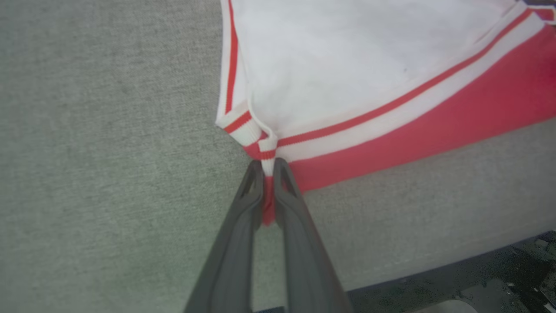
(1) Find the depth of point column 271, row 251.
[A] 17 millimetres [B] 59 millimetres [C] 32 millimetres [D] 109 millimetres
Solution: [D]
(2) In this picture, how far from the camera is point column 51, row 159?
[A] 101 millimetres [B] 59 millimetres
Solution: [A]
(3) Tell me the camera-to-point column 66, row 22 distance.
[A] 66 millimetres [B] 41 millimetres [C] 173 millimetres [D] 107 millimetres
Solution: [D]
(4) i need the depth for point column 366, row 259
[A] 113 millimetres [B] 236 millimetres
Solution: [A]
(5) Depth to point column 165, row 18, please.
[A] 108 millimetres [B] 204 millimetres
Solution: [A]
